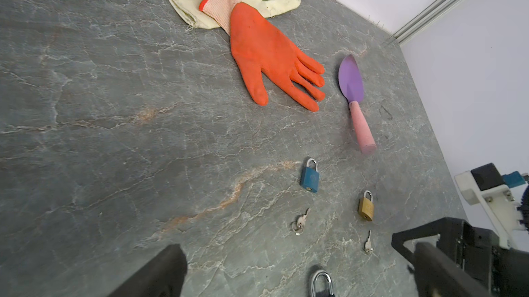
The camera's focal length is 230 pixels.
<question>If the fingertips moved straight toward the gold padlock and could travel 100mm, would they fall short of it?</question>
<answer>yes</answer>
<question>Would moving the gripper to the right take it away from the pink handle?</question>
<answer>no</answer>
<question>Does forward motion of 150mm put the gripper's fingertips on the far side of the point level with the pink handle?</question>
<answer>no</answer>
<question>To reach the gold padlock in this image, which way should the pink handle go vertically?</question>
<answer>down</answer>
